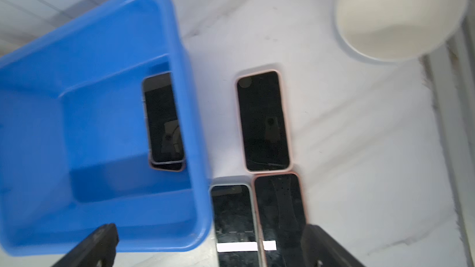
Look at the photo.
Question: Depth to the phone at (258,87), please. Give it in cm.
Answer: ~31.2 cm.

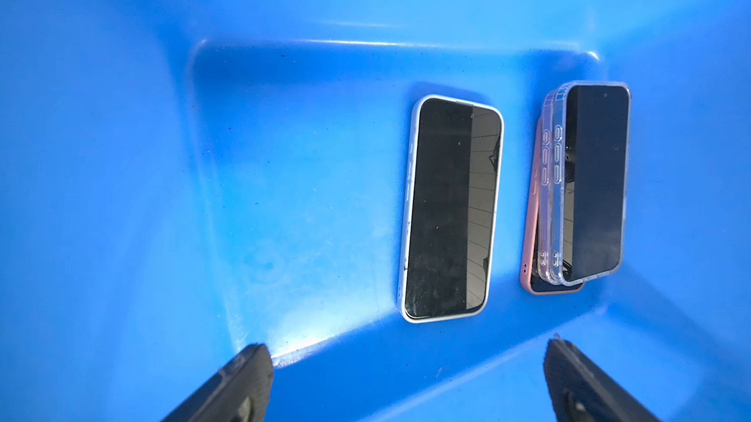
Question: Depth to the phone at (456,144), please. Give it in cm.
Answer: ~21.5 cm.

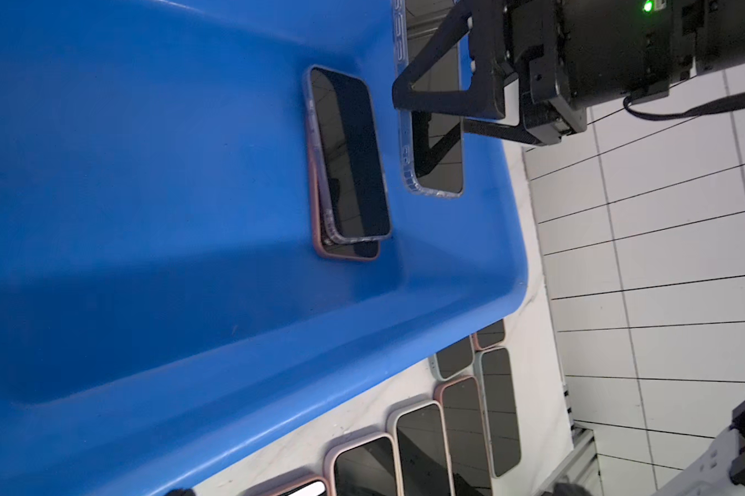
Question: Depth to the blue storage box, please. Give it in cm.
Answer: ~22.2 cm.

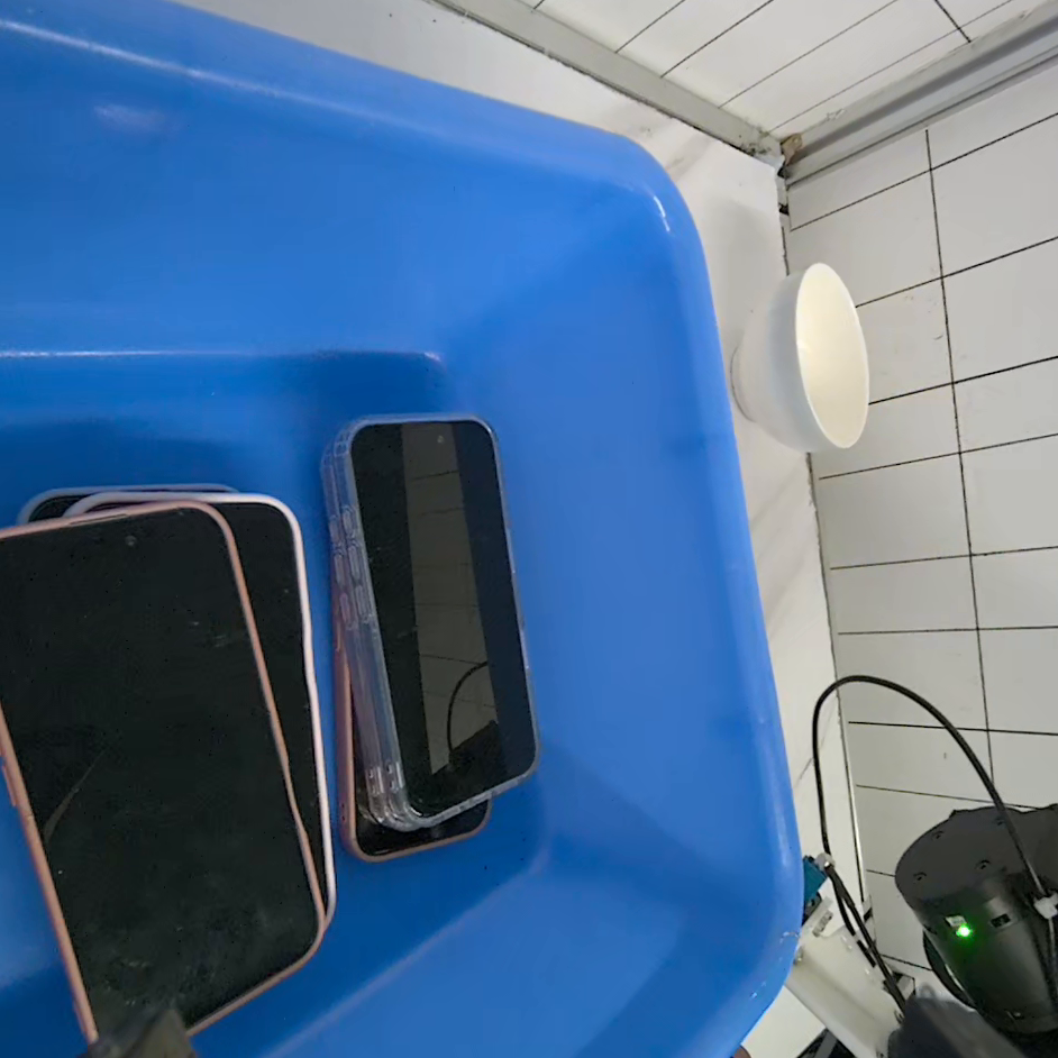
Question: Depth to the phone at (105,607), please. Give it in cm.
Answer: ~21.9 cm.

